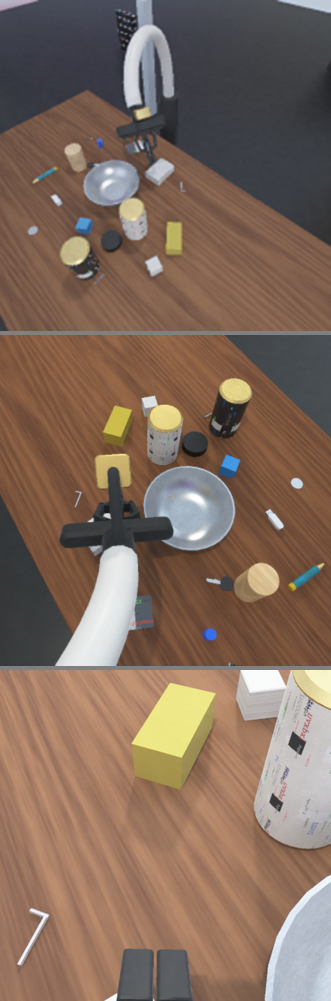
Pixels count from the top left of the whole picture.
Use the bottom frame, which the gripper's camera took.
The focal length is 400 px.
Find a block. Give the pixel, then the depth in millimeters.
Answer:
(173, 735), 299 millimeters

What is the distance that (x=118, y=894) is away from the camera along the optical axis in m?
0.27

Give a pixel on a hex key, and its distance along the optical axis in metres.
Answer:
[35, 935], 0.249 metres

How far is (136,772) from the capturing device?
321 millimetres

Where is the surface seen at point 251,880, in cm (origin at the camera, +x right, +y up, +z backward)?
(5.8, -3.0, -27.2)

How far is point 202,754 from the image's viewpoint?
1.106ft

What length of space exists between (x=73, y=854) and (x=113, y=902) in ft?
0.16

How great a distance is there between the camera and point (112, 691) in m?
0.39

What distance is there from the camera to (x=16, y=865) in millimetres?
280

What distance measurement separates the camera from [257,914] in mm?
258

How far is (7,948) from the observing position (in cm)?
24.7

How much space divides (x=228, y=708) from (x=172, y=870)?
0.578ft

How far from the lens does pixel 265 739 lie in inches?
13.61

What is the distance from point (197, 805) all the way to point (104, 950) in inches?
5.05

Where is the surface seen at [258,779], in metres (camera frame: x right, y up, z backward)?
(0.074, 0.044, -0.321)
